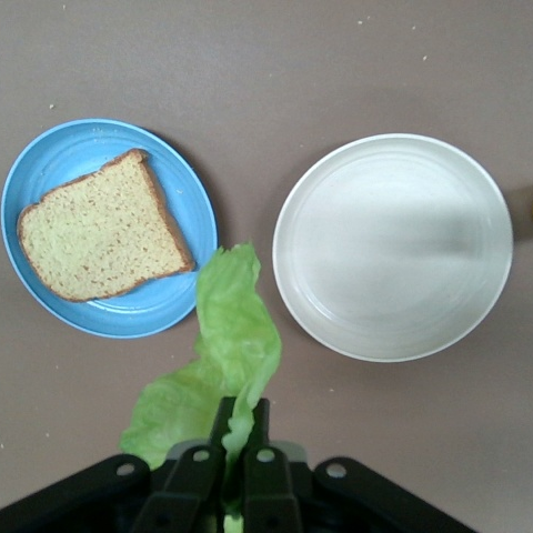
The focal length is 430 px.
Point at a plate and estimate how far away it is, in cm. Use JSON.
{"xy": [394, 241], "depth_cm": 37.9}
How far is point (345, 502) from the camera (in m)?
0.100
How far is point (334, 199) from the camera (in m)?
0.370
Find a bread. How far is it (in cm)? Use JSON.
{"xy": [100, 235], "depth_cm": 38.7}
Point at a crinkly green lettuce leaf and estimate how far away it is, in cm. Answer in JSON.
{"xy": [239, 344], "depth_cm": 16.0}
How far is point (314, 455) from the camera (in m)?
0.459
